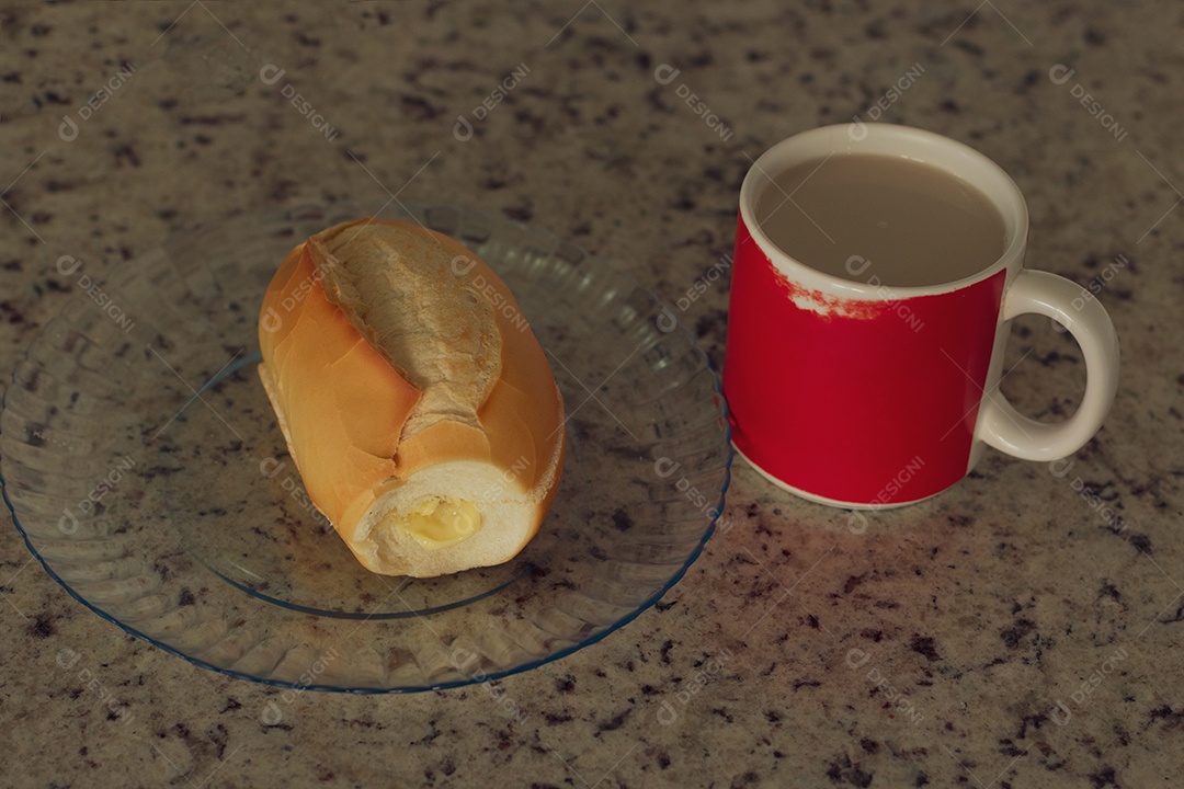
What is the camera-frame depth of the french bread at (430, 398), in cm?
77.0
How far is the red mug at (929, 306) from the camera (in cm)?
78.0
